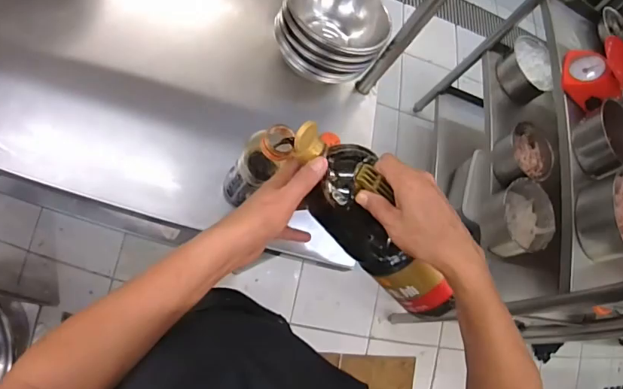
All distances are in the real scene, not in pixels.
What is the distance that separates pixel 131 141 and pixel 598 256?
1.008 metres

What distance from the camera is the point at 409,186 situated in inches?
17.42

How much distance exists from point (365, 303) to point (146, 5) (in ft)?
4.201

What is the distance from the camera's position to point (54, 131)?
2.097ft

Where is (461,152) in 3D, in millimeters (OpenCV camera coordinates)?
(578, -147, 1696)

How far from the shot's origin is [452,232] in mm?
426

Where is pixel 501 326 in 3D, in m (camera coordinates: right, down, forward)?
(0.194, 0.133, 0.424)

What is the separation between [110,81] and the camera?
693 millimetres

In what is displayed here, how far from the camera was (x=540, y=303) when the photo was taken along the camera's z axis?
1.381m

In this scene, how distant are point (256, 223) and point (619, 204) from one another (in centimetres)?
87.0

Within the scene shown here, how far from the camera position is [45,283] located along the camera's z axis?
1.358 m

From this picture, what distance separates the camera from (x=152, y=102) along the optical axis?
705mm

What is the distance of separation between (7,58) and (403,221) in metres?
0.711

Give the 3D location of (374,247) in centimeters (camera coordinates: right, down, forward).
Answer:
(7.1, 5.9, 51.2)

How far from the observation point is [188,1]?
786mm

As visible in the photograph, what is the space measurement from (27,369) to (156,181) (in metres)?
0.400

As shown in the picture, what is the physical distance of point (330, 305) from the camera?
1.632 metres
